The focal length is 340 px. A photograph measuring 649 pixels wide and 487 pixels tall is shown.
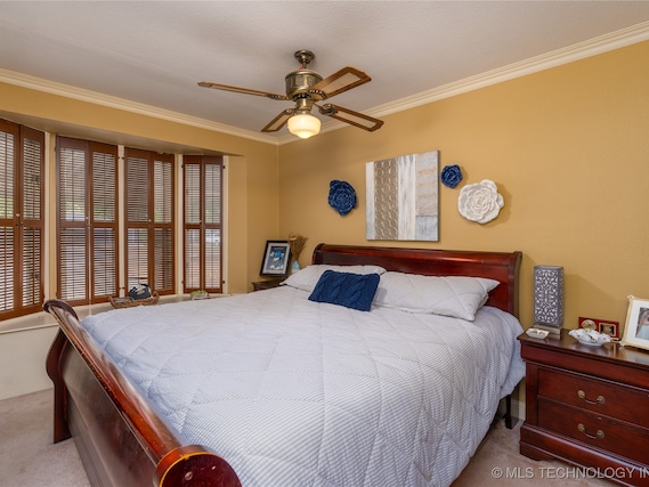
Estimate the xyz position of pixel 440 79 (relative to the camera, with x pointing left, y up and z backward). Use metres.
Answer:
(-0.93, 1.31, -2.65)

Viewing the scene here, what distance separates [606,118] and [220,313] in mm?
2790

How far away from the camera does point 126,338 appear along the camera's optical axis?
5.78 feet

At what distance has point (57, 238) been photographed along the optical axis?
133 inches

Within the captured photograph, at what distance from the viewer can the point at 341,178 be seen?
3.64 meters

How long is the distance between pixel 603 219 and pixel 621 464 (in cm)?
137

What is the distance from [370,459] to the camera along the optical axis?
108cm

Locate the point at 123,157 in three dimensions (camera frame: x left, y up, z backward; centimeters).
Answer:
(220, 94, -378)

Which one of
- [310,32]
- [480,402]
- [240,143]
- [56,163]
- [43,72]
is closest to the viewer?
[480,402]

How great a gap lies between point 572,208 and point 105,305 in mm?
4312

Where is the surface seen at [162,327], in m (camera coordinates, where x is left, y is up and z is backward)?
(0.91, -0.48, -1.94)

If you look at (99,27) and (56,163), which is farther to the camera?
(56,163)

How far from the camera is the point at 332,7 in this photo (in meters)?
1.83

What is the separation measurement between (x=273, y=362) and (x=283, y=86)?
228 cm

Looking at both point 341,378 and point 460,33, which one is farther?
point 460,33

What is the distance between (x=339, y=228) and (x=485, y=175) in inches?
63.3

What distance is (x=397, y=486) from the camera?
3.78 ft

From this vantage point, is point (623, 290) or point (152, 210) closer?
point (623, 290)

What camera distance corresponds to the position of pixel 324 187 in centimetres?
383

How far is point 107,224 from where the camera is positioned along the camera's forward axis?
12.1ft

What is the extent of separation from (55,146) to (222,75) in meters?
1.99

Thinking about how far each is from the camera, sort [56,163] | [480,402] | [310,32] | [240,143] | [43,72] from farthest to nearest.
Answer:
[240,143] > [56,163] > [43,72] > [310,32] > [480,402]

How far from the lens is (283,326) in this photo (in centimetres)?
194
